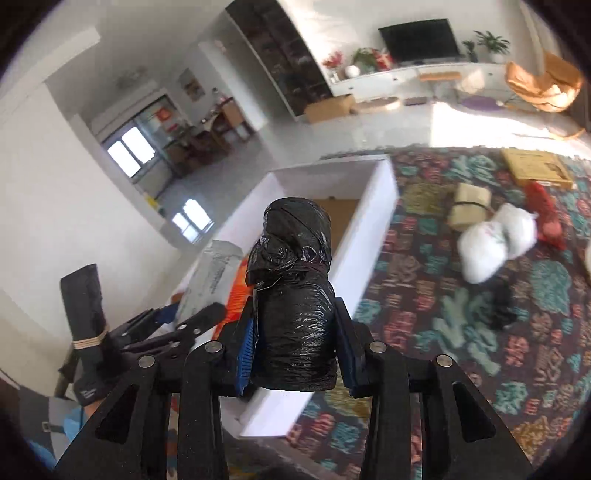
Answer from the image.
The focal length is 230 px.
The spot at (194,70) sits 322 cm from the camera.
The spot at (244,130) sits 387 cm from the camera.
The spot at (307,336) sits 9 cm from the camera.
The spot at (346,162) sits 43 cm from the camera.
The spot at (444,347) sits 22 cm from the camera.
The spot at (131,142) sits 358 cm from the camera.
